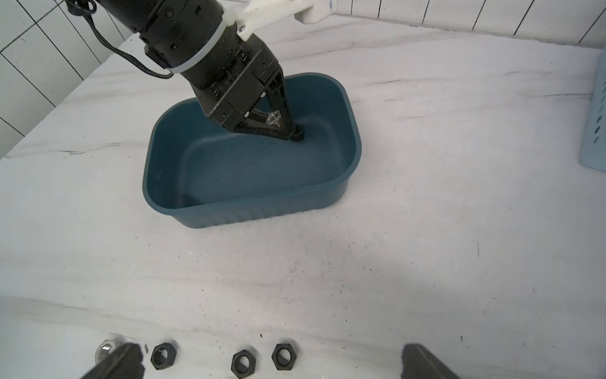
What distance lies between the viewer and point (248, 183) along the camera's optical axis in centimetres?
35.4

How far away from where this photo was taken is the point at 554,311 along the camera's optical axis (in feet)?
0.854

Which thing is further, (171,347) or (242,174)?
(242,174)

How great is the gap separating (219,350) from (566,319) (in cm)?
31.3

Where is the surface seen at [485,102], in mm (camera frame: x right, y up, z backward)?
(238, 107, -397)

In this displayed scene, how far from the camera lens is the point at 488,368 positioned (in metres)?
0.239

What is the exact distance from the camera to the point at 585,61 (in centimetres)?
42.2

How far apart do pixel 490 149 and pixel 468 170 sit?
41mm

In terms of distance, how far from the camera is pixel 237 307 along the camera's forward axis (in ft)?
0.899

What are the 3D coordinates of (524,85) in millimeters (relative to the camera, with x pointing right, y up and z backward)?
(293, 128, -408)

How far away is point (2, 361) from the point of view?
253 mm

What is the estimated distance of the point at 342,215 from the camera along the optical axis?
1.058 feet

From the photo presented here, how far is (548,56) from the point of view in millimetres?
433

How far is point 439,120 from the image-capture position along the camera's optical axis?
1.268ft

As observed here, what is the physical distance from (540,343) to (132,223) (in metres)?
0.445

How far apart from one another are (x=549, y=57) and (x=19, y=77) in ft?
2.886

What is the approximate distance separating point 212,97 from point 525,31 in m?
0.493

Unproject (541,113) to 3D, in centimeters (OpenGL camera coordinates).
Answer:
(29.3, 8.6, -38.0)

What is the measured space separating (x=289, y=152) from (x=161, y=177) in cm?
17.2

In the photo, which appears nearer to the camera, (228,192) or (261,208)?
(261,208)

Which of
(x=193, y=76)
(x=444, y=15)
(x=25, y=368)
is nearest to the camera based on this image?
(x=193, y=76)

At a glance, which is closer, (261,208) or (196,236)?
(261,208)

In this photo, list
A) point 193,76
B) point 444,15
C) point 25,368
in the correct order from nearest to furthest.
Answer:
point 193,76, point 25,368, point 444,15
